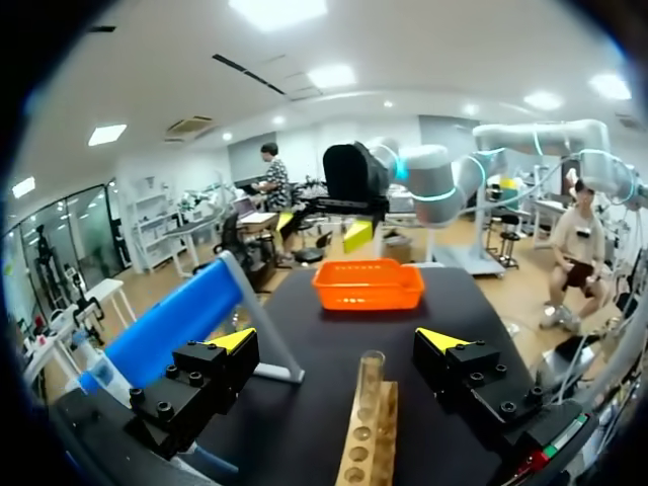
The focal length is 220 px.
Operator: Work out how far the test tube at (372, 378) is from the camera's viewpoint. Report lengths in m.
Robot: 0.28 metres
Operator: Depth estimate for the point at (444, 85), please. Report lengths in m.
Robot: 2.43 metres
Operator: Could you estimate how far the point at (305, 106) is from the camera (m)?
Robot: 3.38 metres
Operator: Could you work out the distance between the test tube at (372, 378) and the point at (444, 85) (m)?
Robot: 4.13 metres
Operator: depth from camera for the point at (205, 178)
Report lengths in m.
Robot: 4.79 metres
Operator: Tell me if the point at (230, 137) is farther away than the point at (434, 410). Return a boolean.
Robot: True
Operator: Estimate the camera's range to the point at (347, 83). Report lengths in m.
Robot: 2.67 metres
